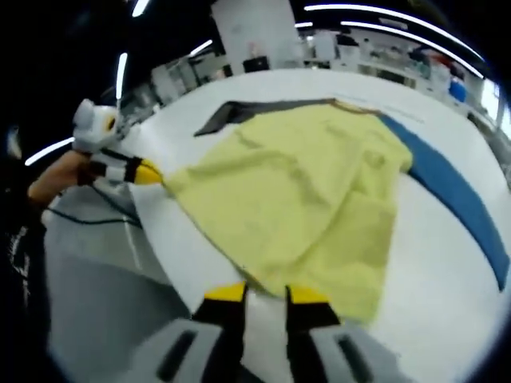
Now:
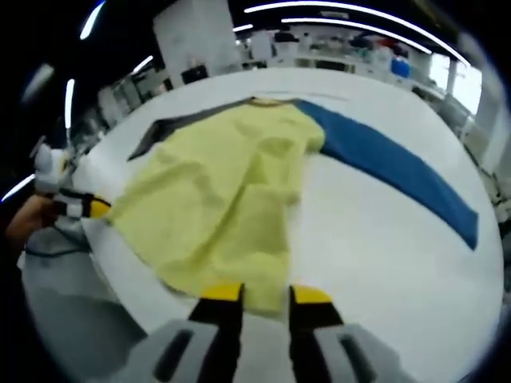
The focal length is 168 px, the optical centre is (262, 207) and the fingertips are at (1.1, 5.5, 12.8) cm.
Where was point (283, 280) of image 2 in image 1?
[378, 294]
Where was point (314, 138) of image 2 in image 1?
[406, 159]
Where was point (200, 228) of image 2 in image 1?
[302, 227]
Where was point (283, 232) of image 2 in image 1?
[385, 248]
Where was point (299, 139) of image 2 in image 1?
[392, 156]
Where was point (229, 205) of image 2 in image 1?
[336, 210]
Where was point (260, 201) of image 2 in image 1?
[376, 215]
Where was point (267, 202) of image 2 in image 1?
[381, 217]
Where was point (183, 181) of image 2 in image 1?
[271, 171]
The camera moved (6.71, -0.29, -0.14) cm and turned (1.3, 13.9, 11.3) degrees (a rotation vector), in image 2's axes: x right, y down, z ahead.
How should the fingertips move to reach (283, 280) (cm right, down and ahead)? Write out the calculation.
In image 1: (378, 294)
Lens distortion: too large to triangulate
Estimated depth ≈ 12.8 cm
Right of the camera ≈ 1.7 cm
Down from the camera ≈ 5.9 cm
From the fingertips = (right, down, depth) − fingertips = (1.7, 5.9, 12.8) − (1.1, 5.5, 12.8) = (0.6, 0.4, 0.0) cm
Between the fingers? yes
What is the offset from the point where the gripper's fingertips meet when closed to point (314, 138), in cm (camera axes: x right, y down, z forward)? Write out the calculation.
In image 1: (406, 159)
Lens distortion: too large to triangulate
Estimated depth ≈ 22.0 cm
Right of the camera ≈ 7.4 cm
Down from the camera ≈ -10.1 cm
From the fingertips = (right, down, depth) − fingertips = (7.4, -10.1, 22.0) − (1.1, 5.5, 12.8) = (6.3, -15.6, 9.2) cm
Between the fingers? no
